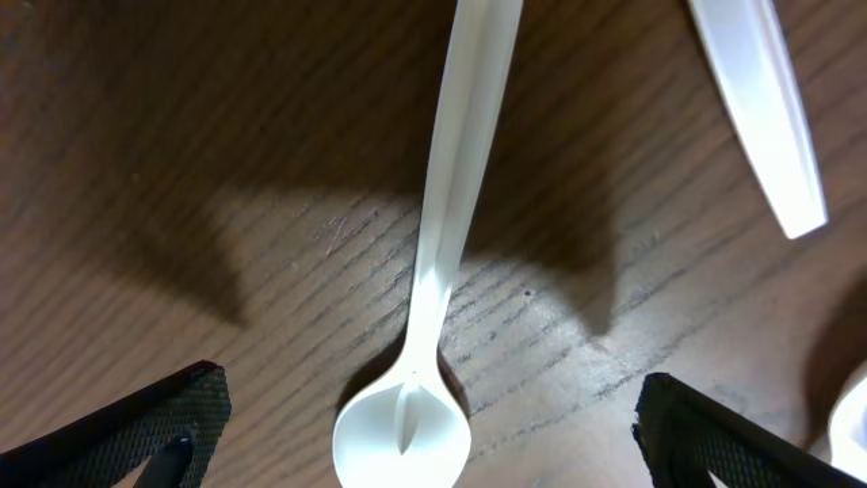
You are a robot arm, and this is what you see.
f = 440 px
To bring the jaws onto the white plastic handle at (738, 25) vertically in the wrist view, the gripper should travel 2.9 in up.
The spoon at (401, 429) is located 1.2 in from the end effector's fingertips.
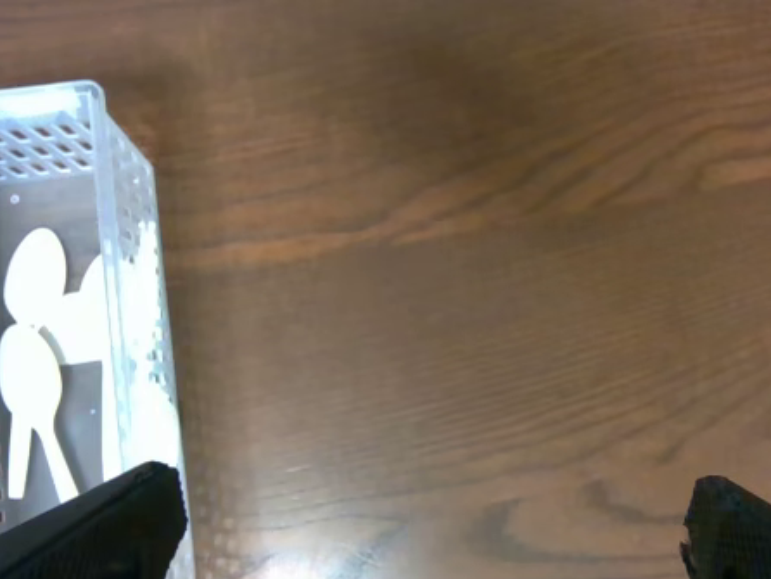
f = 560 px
To bring the jaws onto the white basket at (14, 161) vertically in the wrist view, the gripper should travel 0.4 in up.
The white spoon at (30, 381) is located 13.9 in from the end effector's fingertips.
